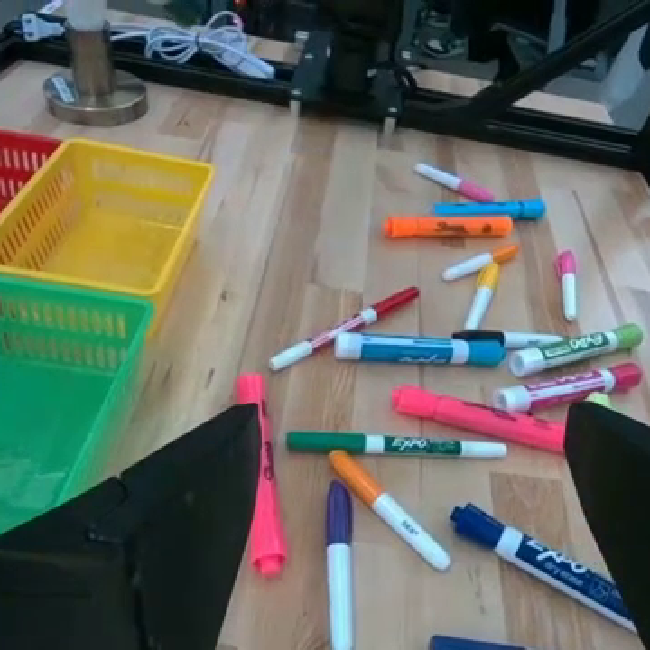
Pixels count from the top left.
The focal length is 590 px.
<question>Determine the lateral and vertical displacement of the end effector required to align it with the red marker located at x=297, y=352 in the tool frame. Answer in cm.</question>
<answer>Go 5.8 cm to the left and 9.3 cm down.</answer>
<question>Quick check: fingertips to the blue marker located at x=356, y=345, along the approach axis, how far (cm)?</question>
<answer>Around 27.4 cm to go.</answer>
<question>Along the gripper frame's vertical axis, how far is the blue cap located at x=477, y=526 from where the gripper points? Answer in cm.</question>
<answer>The up/down offset of the blue cap located at x=477, y=526 from the tool axis, in the gripper's own frame, is 15.4 cm down.</answer>
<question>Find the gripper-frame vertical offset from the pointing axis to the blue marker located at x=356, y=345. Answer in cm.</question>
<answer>Go 9.0 cm down.</answer>
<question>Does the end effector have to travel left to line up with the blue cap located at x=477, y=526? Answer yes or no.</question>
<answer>No.</answer>
